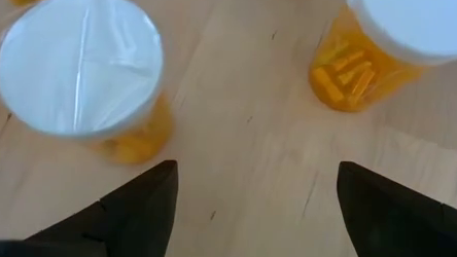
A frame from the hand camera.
Using the gripper's own axes, the move from the fingertips to the small bottle at pixel (414, 19) is 4.8 centimeters right, 5.1 centimeters up and 1.2 centimeters forward.
